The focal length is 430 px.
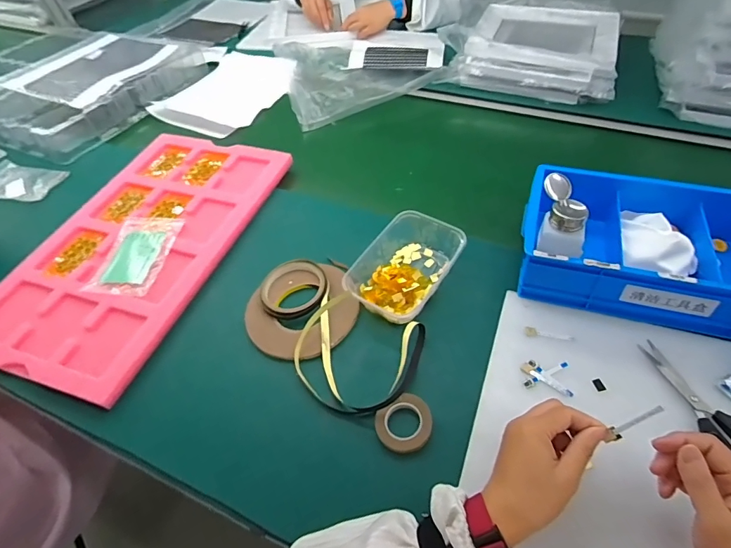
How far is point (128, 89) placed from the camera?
0.951 m

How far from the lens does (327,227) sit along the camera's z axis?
69.1 cm

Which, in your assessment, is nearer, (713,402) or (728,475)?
(728,475)

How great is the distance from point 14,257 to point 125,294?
27.8 cm

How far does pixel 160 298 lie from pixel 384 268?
0.312 meters

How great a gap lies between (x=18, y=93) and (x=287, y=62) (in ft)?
1.855

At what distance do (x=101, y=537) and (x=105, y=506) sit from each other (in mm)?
69

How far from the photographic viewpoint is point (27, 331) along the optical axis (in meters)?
0.616

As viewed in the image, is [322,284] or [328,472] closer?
[328,472]

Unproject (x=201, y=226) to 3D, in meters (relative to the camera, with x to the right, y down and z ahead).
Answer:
(-0.256, -0.075, 0.702)

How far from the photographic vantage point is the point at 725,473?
31.8 centimetres

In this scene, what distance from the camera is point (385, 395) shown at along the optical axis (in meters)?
0.509

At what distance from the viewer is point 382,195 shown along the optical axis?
72.4 centimetres

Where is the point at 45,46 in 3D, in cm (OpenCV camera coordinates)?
(-79.6, -57.2, 114.9)

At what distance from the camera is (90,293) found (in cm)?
64.1

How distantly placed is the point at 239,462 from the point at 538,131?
80.1 centimetres

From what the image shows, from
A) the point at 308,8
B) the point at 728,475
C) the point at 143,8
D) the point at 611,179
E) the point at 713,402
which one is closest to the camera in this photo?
the point at 728,475

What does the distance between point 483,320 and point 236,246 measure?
1.300ft

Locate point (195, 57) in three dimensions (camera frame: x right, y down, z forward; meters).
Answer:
(-0.404, -0.522, 1.073)

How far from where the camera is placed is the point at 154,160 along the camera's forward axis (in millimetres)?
824

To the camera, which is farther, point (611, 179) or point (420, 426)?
point (611, 179)

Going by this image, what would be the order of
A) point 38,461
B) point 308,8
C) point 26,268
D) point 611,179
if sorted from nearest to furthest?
point 611,179 → point 26,268 → point 38,461 → point 308,8

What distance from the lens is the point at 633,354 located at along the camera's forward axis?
1.549 feet
